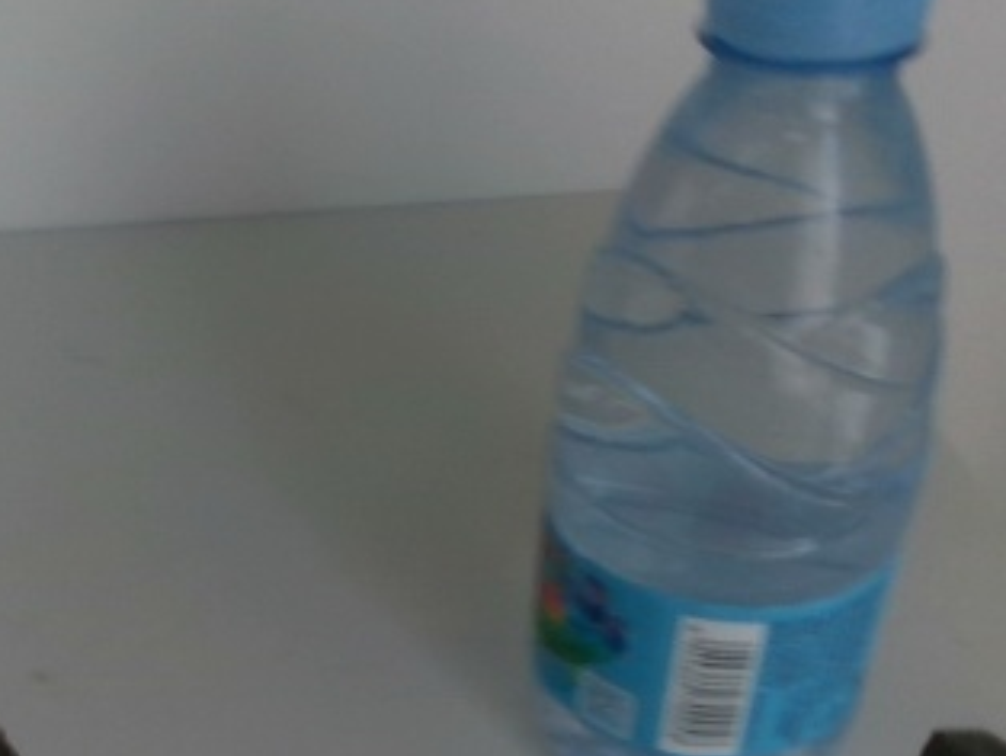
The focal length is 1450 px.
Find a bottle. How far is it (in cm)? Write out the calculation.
Location: (693, 651)
Opposite edges: (576, 336), (934, 390)
Size in the image = sqrt((934 - 576)^2 + (390 - 336)^2) = 362 px
True size: about 5.8 cm
Depth = focal length * true size / size in the image = 1450 * 5.8 / 362 = 23.2 cm
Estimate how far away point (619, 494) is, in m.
0.242
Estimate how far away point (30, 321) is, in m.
0.455
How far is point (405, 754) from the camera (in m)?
0.309
